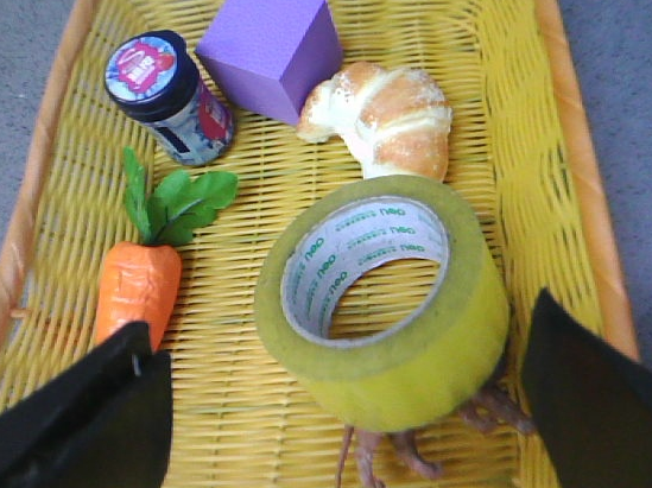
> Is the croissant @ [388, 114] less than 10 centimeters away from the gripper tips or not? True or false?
false
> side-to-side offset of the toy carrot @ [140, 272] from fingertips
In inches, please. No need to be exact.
left by 4 inches
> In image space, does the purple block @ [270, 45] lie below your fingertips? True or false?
false
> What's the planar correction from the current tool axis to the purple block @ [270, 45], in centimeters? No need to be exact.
left by 4 centimeters and up by 4 centimeters
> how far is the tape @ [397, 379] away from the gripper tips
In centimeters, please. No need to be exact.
12 centimeters
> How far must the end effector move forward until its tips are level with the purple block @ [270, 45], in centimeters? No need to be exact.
24 centimeters
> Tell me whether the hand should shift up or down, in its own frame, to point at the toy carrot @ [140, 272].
down
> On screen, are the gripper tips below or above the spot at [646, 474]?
above
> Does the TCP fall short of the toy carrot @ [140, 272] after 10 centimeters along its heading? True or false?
true
